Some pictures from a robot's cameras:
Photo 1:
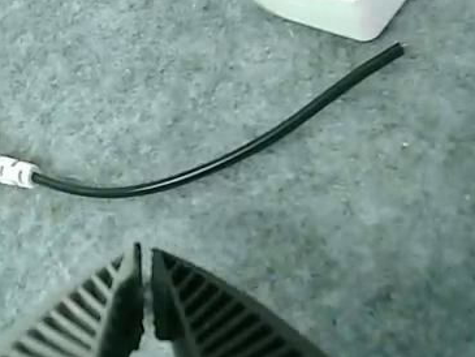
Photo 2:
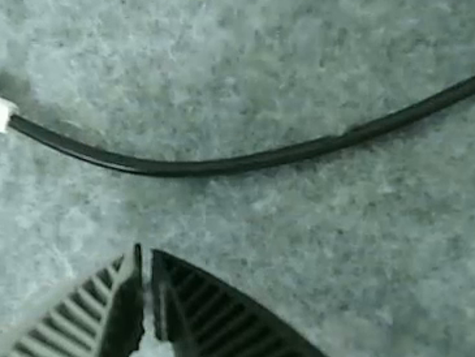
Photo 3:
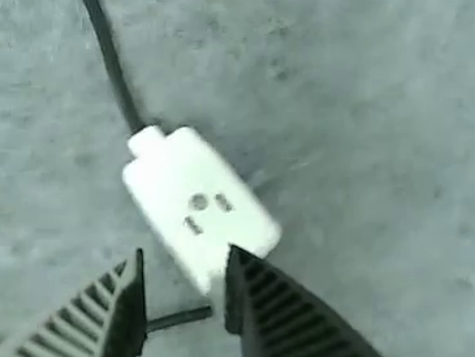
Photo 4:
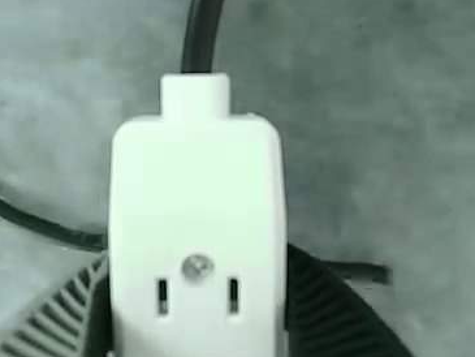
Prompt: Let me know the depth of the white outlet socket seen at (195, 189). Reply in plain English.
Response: The depth of the white outlet socket seen at (195, 189) is 103 millimeters.

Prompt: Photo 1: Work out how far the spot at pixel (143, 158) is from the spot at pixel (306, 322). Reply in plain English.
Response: In the real scene, the spot at pixel (143, 158) and the spot at pixel (306, 322) are separated by 73 millimeters, point to point.

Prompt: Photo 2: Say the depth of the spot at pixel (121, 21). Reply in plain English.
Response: Relative to the camera, the spot at pixel (121, 21) sits at a depth of 153 millimeters.

